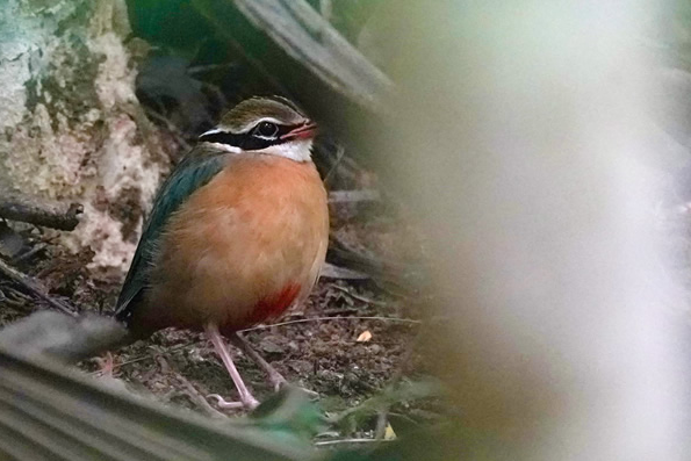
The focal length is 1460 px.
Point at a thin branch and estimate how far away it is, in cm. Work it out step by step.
Position in the image: (332, 318)
Edge pixels: (239, 330), (420, 321)
Size in pixels = √((420 − 239)² + (330 − 321)²) = 181 px
True size ≈ 7.2 cm
Distance from the camera = focal length × true size ÷ size in pixels = 1460 × 7.2 ÷ 181 = 58.1 cm
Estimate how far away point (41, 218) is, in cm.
53.6
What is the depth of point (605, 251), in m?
0.276
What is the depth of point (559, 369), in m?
0.278
